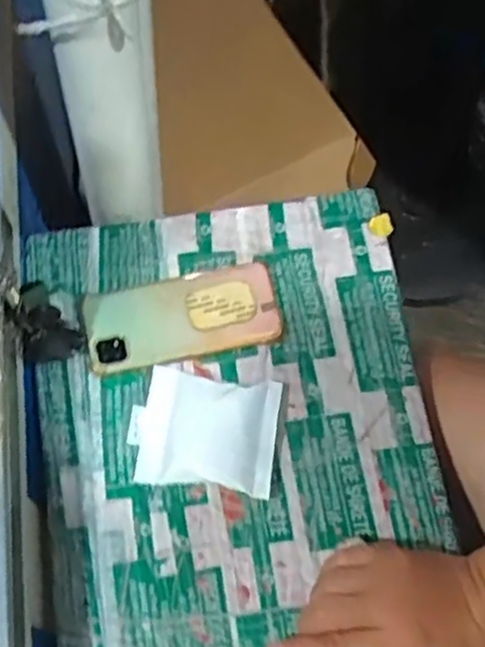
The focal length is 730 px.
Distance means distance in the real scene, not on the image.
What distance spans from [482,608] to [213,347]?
0.29 meters

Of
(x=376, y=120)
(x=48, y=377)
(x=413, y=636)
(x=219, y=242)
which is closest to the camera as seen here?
(x=413, y=636)

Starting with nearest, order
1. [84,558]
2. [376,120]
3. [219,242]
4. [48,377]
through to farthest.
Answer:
[84,558] → [48,377] → [219,242] → [376,120]

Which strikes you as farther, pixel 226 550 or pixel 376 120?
pixel 376 120

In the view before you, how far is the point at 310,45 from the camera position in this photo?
1.37 metres

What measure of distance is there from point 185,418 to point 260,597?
153mm

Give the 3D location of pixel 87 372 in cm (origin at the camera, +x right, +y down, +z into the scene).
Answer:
(-13.0, 4.2, 60.6)

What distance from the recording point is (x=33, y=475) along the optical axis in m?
0.56

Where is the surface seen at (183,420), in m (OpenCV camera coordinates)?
(-0.048, 0.080, 0.584)

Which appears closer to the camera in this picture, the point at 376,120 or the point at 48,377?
the point at 48,377

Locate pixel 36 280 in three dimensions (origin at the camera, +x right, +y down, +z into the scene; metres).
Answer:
(-0.182, -0.036, 0.645)

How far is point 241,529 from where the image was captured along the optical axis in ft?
1.82

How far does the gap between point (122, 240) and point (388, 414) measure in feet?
0.92

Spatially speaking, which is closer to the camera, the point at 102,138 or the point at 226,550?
the point at 226,550

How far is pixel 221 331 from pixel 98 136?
18.4cm

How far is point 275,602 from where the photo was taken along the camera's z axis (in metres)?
0.53

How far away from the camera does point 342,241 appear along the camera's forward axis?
0.67 m

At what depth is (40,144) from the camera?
0.90m

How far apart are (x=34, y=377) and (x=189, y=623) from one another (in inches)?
9.46

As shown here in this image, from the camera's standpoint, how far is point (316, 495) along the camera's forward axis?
0.57 m

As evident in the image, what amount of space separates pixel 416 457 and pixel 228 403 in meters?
0.16

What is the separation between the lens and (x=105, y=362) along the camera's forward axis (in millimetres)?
606

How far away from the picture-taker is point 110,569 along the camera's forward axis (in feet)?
1.77
